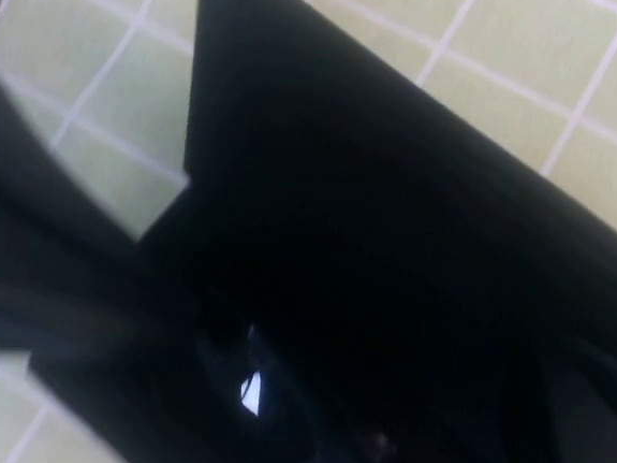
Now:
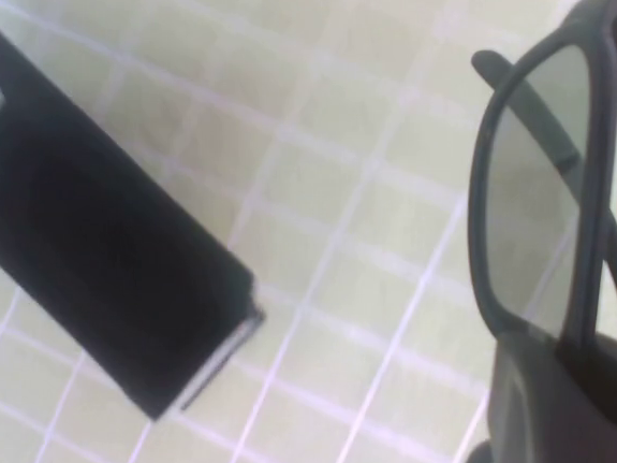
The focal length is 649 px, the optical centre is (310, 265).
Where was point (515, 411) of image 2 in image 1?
on the gripper
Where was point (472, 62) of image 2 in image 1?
out of view
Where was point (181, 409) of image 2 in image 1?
out of view
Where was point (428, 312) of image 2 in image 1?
out of view
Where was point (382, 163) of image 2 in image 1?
out of view
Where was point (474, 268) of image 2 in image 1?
out of view
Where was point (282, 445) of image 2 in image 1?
out of view
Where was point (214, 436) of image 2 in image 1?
out of view
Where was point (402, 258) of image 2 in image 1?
out of view
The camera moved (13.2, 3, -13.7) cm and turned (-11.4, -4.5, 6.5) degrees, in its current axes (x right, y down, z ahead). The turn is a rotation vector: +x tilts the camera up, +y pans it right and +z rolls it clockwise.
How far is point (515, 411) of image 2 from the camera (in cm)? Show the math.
In image 1: it moves with the camera, so can't triangulate
Estimated depth ≈ 11.1 cm
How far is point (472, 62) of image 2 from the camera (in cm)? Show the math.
In image 1: out of view, so can't triangulate
Estimated depth ≈ 30.6 cm
